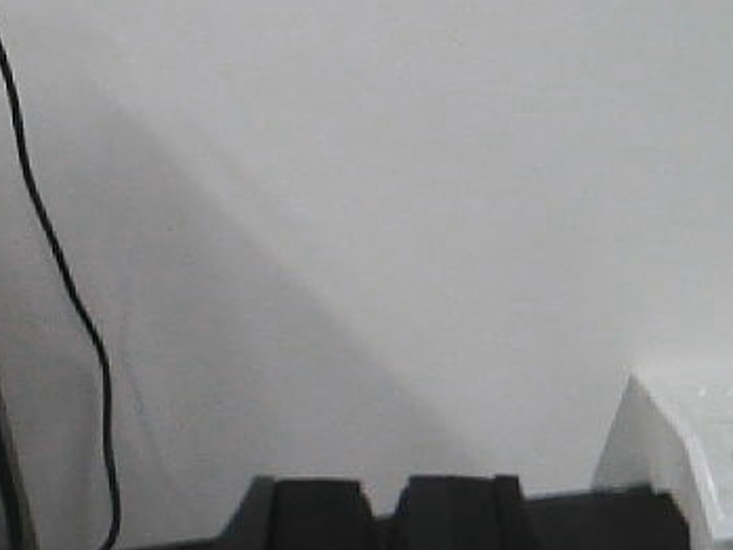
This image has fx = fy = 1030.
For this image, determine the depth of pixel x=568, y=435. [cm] ~96.2 centimeters
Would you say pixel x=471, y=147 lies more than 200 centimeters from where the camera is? no
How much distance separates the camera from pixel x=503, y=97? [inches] ~35.5 inches
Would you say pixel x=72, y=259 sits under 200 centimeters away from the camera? yes
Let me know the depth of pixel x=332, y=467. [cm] ~97.1 centimeters
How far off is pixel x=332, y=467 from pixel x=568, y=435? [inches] ~8.7 inches
